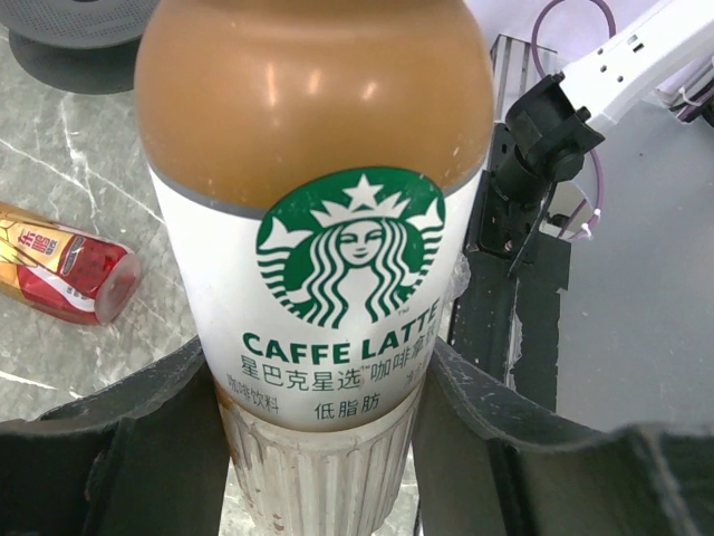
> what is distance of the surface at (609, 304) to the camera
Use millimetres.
About 550 mm.
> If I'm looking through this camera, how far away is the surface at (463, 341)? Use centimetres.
Around 49.7 cm.
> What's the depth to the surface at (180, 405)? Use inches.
Maybe 3.4 in.
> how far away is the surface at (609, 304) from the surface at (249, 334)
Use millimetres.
Straight line: 564 mm.
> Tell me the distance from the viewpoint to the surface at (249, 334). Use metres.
Its depth is about 0.077 m.
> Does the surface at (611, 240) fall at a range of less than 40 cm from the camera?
No.
